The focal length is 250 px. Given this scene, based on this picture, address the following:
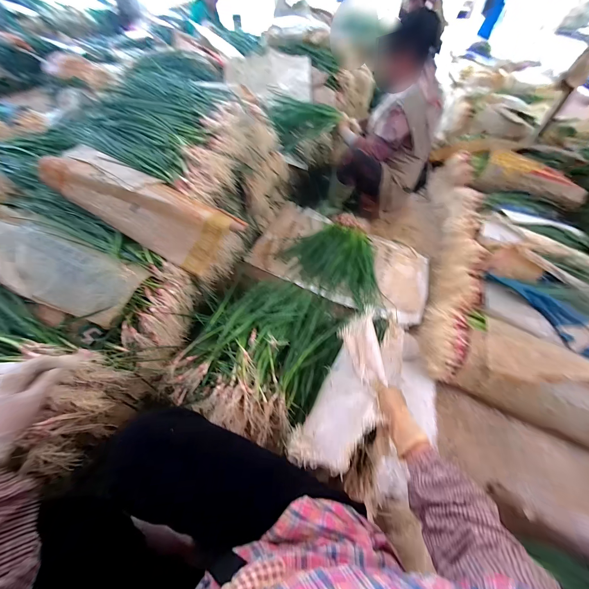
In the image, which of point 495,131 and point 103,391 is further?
point 495,131

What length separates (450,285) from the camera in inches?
41.83

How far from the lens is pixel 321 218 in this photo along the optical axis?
1.508 metres

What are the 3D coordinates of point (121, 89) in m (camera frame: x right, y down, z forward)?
(-0.684, -0.810, 0.982)

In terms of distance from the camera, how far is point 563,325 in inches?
35.47

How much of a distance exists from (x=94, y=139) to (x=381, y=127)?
46.49 inches

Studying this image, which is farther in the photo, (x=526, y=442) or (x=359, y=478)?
(x=526, y=442)

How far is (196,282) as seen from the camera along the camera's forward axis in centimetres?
88.5

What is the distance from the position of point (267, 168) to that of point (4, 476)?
1100 mm

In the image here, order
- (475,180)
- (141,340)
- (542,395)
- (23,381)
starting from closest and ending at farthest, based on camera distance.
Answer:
(23,381) < (141,340) < (542,395) < (475,180)

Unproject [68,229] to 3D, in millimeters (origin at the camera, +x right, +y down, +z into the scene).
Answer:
(-691, -198, 760)

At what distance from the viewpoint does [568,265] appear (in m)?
1.202

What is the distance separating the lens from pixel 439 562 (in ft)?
1.121

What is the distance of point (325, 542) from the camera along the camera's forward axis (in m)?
0.350

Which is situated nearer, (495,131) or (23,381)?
(23,381)

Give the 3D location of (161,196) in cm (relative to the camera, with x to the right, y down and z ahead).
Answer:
(-39.6, -29.0, 74.0)

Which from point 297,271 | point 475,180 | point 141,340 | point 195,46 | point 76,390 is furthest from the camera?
point 195,46

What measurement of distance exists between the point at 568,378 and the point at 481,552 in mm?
800

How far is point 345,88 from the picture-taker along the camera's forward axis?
1.676m

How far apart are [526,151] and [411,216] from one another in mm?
840

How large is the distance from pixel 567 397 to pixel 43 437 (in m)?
1.439

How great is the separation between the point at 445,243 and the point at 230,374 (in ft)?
4.321

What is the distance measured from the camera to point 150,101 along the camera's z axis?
0.903 meters
